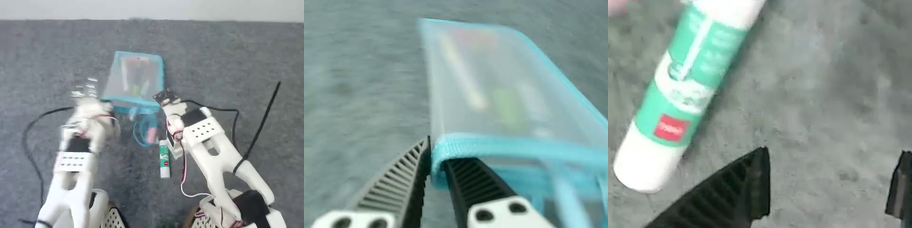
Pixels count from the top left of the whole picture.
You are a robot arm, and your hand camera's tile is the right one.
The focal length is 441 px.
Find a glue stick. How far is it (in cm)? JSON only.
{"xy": [690, 81], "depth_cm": 13.7}
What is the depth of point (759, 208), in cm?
11.9
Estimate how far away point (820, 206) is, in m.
0.178
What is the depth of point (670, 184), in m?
0.176
